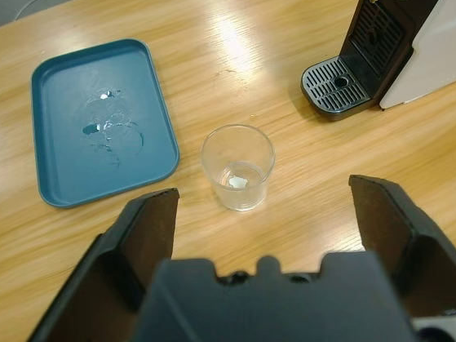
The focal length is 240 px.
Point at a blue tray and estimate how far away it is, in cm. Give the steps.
Location: (104, 135)
Edge pixels: (35, 140), (163, 102)
Apparent size = sqrt((163 - 35)^2 + (140 - 102)^2) = 134 px
Physical size: about 17.1 cm
Depth = focal length * physical size / apparent size = 240 * 17.1 / 134 = 30.6 cm
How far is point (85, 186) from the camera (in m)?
0.301
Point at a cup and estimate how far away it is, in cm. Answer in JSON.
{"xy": [236, 154], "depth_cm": 32.0}
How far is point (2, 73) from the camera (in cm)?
34.3
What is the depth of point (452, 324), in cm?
4.9
